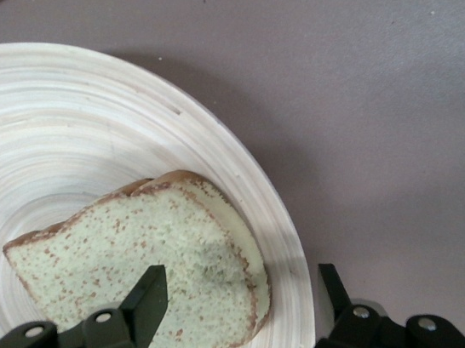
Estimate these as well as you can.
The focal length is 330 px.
Input: For a straight-on approach to the bread at (173, 220), what lateral and vertical repositioning does the gripper need first? Answer in a sentence.
Output: 3.5 cm to the left and 2.6 cm up should do it.
Input: remaining gripper advance to the plate at (84, 124)? Answer in a sentence.
Output: That'd be 3.0 cm.
Input: In the wrist camera's image, what's the vertical gap between the plate at (84, 124) and the gripper's pointing direction? Tell me briefly.
Output: Just 7.5 cm up.
Input: What is the lateral distance, with direction, from the gripper tips to the plate at (84, 124)? Tell me briefly.
Output: Roughly 8.9 cm to the left.
